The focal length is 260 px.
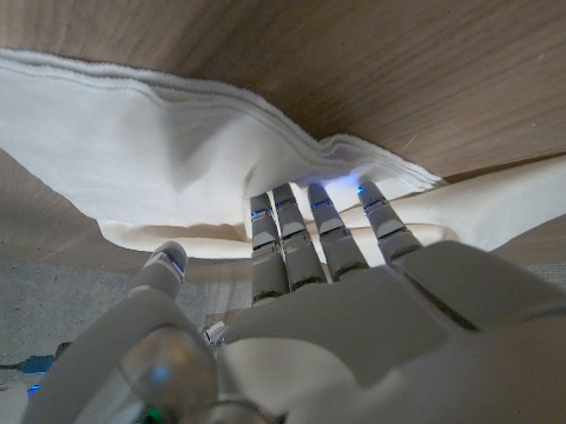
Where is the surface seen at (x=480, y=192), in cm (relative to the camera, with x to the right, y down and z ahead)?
(12.9, -1.1, 18.7)

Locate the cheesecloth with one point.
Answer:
(145,147)

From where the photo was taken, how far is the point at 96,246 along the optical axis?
0.452 meters

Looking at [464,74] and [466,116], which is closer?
[464,74]

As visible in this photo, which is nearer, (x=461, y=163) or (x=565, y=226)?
(x=461, y=163)

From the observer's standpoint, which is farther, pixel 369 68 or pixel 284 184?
pixel 284 184

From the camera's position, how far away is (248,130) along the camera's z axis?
13.5 centimetres

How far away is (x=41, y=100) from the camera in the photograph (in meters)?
0.125

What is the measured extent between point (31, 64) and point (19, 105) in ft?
0.110

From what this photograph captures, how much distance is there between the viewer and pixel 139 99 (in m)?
0.120

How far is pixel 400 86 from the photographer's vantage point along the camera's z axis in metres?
0.126

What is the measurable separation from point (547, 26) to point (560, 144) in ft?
0.303

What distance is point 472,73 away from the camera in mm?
121

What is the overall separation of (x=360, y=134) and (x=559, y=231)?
0.294m

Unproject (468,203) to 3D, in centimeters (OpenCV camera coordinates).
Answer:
(12.3, -0.5, 18.8)

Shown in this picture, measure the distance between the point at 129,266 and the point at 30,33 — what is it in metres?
0.682

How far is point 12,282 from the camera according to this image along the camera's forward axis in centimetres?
59.8

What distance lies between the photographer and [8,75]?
0.376 feet
